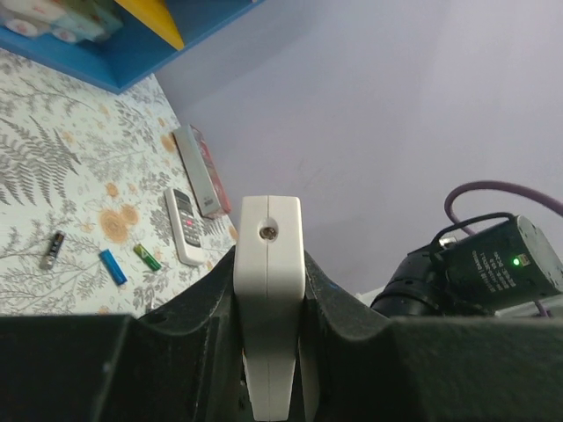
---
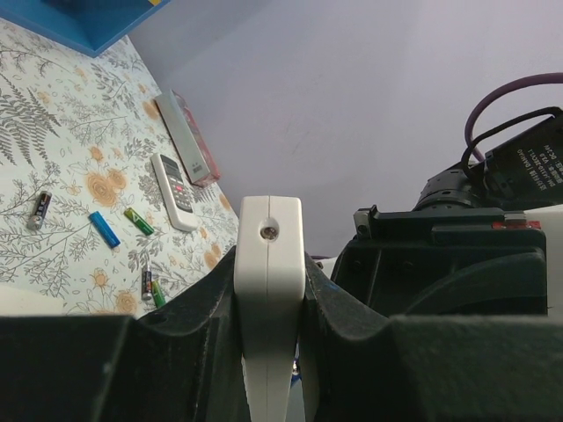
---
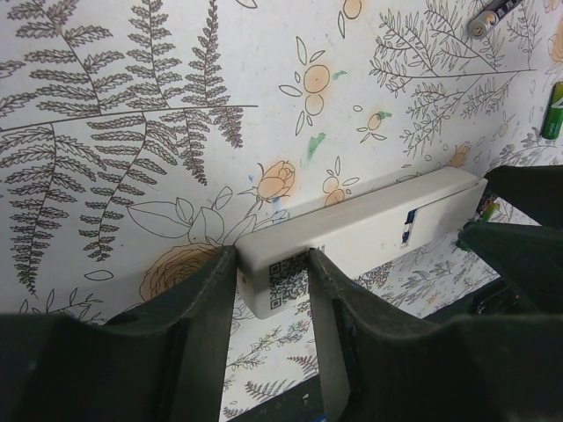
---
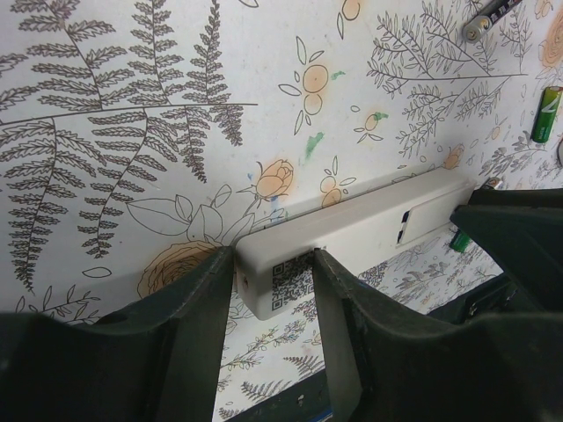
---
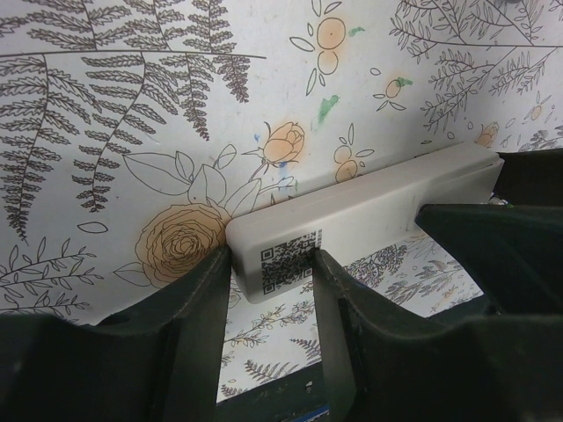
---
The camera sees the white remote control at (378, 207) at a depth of 15.4 centimetres.
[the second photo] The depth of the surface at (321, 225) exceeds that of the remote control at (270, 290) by 72.4 centimetres.
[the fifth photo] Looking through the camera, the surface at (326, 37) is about 12.7 centimetres away.
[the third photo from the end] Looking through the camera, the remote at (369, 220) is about 16.2 centimetres away.
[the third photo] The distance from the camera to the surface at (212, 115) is 12.0 centimetres.
